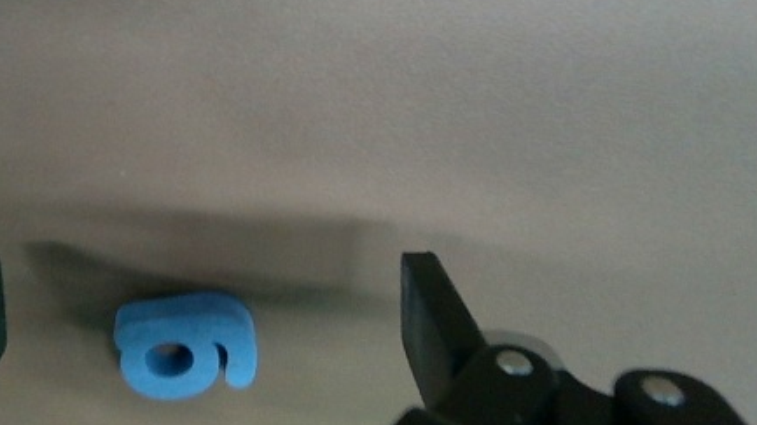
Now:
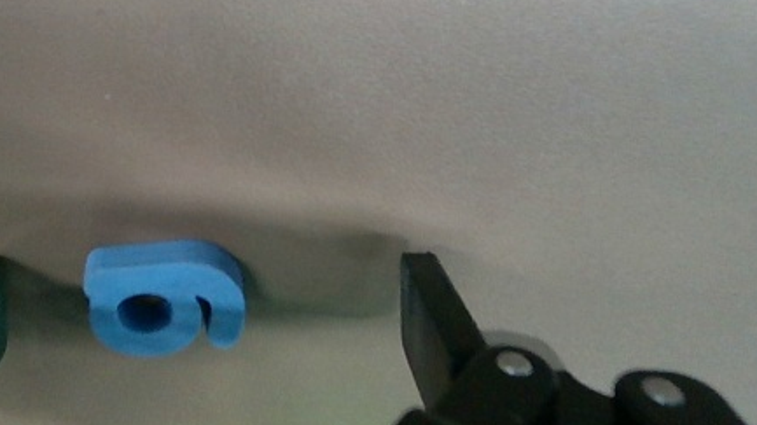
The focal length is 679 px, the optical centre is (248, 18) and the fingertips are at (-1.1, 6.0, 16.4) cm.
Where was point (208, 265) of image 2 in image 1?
[223, 314]
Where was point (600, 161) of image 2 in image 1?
[598, 164]
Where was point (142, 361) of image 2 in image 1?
[168, 401]
